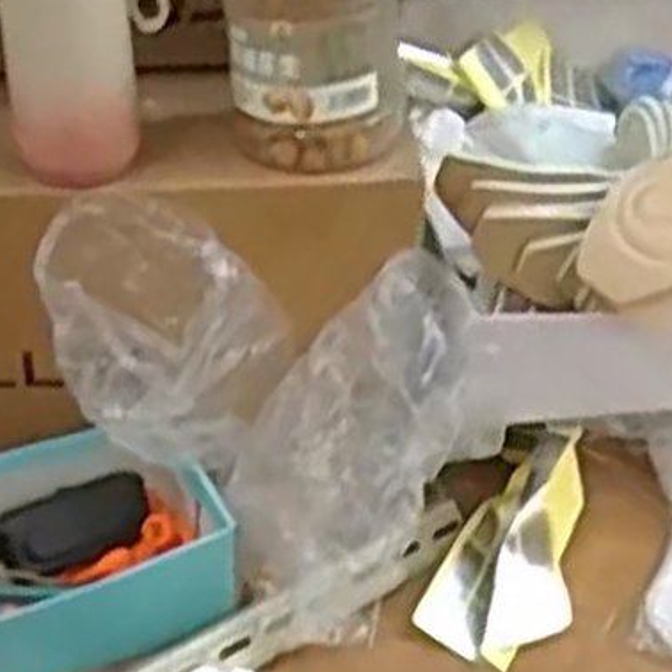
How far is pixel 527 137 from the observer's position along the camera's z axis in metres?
0.987

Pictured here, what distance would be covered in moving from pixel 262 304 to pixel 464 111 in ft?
0.984

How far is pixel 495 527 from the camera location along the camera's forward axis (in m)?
0.916

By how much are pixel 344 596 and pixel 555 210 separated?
11.11 inches

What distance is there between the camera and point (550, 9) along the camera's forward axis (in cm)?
101.7

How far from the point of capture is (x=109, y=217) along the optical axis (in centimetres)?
76.6

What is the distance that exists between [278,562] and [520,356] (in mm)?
209

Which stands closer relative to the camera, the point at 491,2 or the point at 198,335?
the point at 198,335

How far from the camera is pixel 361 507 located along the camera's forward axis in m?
0.806

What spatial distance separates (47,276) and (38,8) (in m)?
0.152

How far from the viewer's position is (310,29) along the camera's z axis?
72.6 cm

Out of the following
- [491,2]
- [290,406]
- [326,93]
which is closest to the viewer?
[326,93]

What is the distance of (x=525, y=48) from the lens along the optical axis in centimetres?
103.0

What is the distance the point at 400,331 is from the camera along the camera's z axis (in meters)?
0.775

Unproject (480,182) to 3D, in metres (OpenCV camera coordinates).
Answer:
(0.093, -0.099, 0.876)

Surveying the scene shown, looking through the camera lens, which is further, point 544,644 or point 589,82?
point 589,82

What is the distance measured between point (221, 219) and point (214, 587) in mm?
241

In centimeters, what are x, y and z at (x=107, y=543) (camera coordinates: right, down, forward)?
(-15.2, 13.8, 87.3)

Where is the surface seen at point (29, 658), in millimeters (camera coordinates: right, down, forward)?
(-193, 204, 818)

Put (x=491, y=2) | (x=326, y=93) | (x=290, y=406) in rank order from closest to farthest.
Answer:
(x=326, y=93), (x=290, y=406), (x=491, y=2)

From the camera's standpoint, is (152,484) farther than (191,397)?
Yes

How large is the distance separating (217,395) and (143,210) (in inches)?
5.89

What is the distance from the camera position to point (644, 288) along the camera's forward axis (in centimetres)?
79.5
